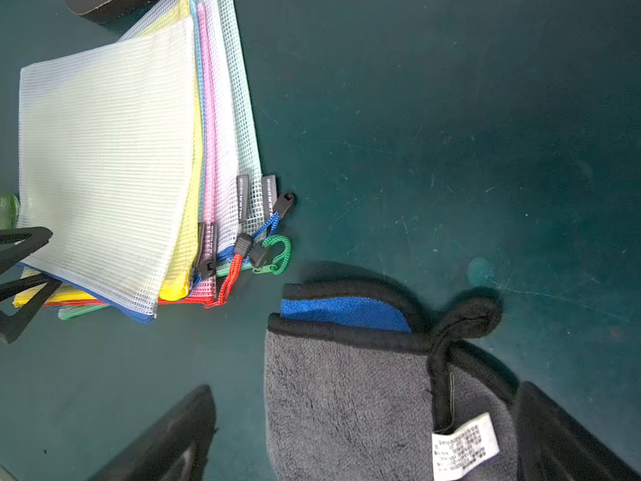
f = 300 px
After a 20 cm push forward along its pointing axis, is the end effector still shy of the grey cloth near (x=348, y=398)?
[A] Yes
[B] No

[B] No

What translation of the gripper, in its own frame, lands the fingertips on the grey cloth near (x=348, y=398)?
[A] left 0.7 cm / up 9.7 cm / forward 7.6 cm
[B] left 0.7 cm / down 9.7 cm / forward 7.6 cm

[B] left 0.7 cm / down 9.7 cm / forward 7.6 cm

